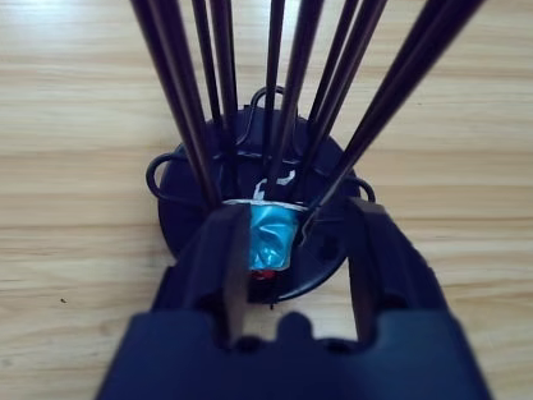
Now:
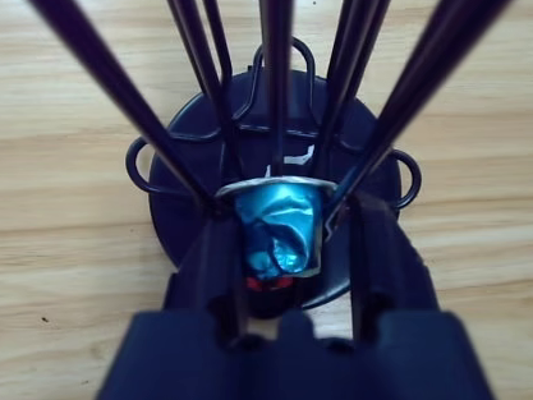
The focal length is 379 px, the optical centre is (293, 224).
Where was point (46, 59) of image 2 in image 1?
[76, 88]
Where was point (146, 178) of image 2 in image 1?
[160, 188]
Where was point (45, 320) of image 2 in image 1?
[63, 301]
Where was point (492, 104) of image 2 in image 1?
[436, 143]
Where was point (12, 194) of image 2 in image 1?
[41, 197]
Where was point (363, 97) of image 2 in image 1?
[333, 134]
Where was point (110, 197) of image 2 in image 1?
[124, 203]
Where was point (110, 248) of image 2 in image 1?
[122, 244]
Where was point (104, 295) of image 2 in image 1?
[114, 283]
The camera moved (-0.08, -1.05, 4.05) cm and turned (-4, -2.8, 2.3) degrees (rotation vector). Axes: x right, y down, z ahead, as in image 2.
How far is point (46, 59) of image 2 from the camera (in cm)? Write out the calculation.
Same point in image 1: (76, 88)
Lens distortion: small
Corrected for the turn = (76, 88) rotated by (4, 2.8, -2.3) degrees = (89, 70)
Parallax in x = 89 - 46 = 43 px
Pixels from centre = 89 - 293 = -204 px
Depth = (focal length * move right - pixels from centre * move ahead) / parallax = (379 * (-0.08) - (-204) * 4.05) / 43 = (-30.32 - (-826.2)) / 43 = 795.88 / 43 = 18.5 cm
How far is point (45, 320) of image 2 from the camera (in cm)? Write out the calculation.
Same point in image 1: (63, 301)
Lens distortion: small
Corrected for the turn = (63, 301) rotated by (4, 2.8, -2.3) degrees = (93, 280)
Parallax in x = 93 - 45 = 48 px
Pixels from centre = 93 - 293 = -200 px
Depth = (focal length * move right - pixels from centre * move ahead) / parallax = (379 * (-0.08) - (-200) * 4.05) / 48 = (-30.32 - (-810)) / 48 = 779.68 / 48 = 16.2 cm
